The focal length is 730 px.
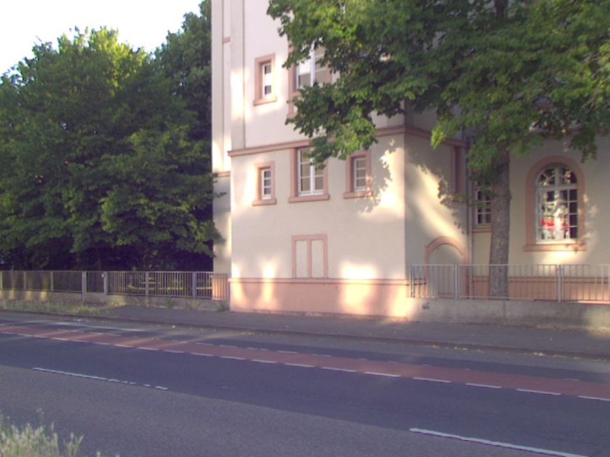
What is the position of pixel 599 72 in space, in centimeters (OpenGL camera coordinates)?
(541, 281, -1455)

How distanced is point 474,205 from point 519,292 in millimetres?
2722

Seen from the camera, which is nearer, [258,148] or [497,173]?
[497,173]

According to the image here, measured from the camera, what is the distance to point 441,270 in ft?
66.5

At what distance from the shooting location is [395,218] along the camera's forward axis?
1888 cm

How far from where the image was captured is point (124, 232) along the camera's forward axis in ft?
85.0

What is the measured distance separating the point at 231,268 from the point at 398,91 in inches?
517

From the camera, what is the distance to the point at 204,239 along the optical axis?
27.0 meters

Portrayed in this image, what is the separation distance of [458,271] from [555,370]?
972 cm

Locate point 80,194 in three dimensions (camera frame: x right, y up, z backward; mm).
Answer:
(-8287, 1235, -26169)

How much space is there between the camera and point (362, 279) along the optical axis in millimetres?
19357

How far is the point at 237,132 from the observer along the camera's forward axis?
72.3 feet

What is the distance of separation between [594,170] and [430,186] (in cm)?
409

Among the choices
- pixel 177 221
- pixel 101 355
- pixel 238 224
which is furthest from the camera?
pixel 177 221

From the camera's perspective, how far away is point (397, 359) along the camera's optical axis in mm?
12612

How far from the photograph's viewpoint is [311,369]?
422 inches

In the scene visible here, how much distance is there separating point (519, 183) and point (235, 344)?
1008 centimetres

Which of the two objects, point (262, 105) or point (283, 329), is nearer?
point (283, 329)

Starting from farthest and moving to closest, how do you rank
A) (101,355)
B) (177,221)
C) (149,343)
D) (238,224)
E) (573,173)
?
(177,221), (238,224), (573,173), (149,343), (101,355)

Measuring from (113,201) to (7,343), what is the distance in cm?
1141

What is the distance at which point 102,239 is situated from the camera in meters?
26.2

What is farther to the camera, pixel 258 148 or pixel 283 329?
pixel 258 148

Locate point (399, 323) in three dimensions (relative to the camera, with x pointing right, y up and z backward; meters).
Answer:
(2.28, -2.29, -18.45)
